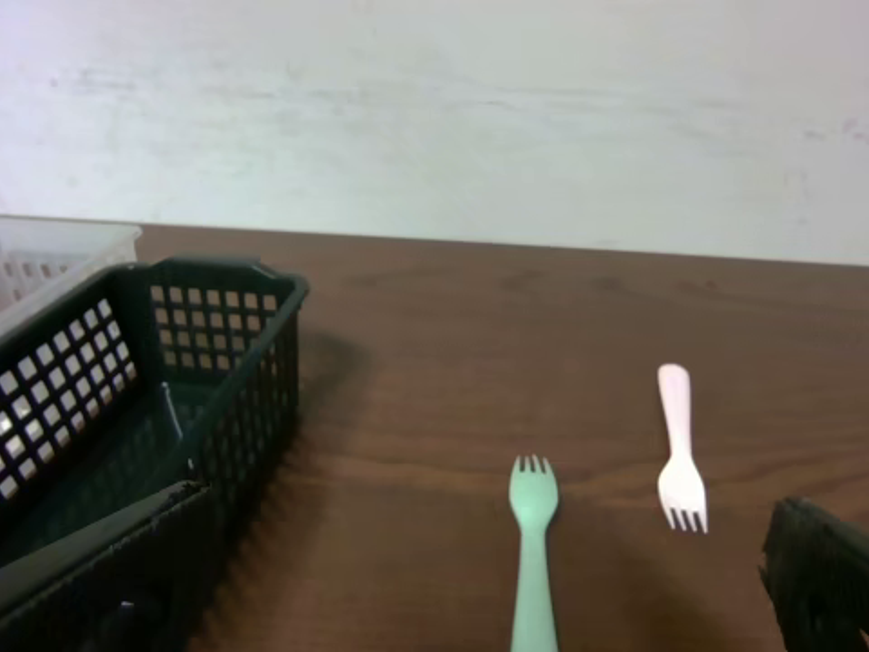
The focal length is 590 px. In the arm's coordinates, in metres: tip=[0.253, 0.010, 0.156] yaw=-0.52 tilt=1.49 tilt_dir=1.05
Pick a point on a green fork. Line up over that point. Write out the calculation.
Green fork: at (531, 542)
Where the gripper would land: below the picture
Gap right in the picture: about 0.020 m
Gap up in the picture: about 0.137 m
Picture right, in the arm's axes = (cos(yaw), sin(yaw)) = (cos(-0.52), sin(-0.52)) = (0.868, -0.497)
Picture up, in the arm's axes = (-sin(yaw), cos(yaw)) = (0.497, 0.868)
Move = gap right * picture right + gap up * picture up = 0.020 * (0.868, -0.497) + 0.137 * (0.497, 0.868) = (0.085, 0.109) m
New position = tip + move = (0.253, 0.010) + (0.085, 0.109) = (0.338, 0.119) m
Length of the move = sqrt(0.085^2 + 0.109^2) = 0.138 m
Lined up before the move (within 0.02 m)? 0.138 >= 0.02, so no
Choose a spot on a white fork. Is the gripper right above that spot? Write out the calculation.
White fork: at (679, 444)
Where the gripper would land: below the picture
Gap right in the picture: about 0.114 m
Gap up in the picture: about 0.210 m
Picture right, in the arm's axes = (cos(yaw), sin(yaw)) = (cos(-0.52), sin(-0.52)) = (0.868, -0.497)
Picture up, in the arm's axes = (-sin(yaw), cos(yaw)) = (0.497, 0.868)
Move = gap right * picture right + gap up * picture up = 0.114 * (0.868, -0.497) + 0.210 * (0.497, 0.868) = (0.203, 0.126) m
New position = tip + move = (0.253, 0.010) + (0.203, 0.126) = (0.456, 0.136) m
Length of the move = sqrt(0.203^2 + 0.126^2) = 0.239 m
Lined up (within 0.02 m)? 0.239 >= 0.02, so no
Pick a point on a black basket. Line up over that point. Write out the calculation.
Black basket: at (76, 451)
Where the gripper would land: below the picture
Gap right in the picture: about -0.229 m
Gap up in the picture: about 0.179 m
Picture right, in the arm's axes = (cos(yaw), sin(yaw)) = (cos(-0.52), sin(-0.52)) = (0.868, -0.497)
Picture up, in the arm's axes = (-sin(yaw), cos(yaw)) = (0.497, 0.868)
Move = gap right * picture right + gap up * picture up = -0.229 * (0.868, -0.497) + 0.179 * (0.497, 0.868) = (-0.110, 0.269) m
New position = tip + move = (0.253, 0.010) + (-0.110, 0.269) = (0.143, 0.279) m
Length of the move = sqrt((-0.110)^2 + 0.269^2) = 0.291 m
Lined up before the move (within 0.02 m)? 0.291 >= 0.02, so no
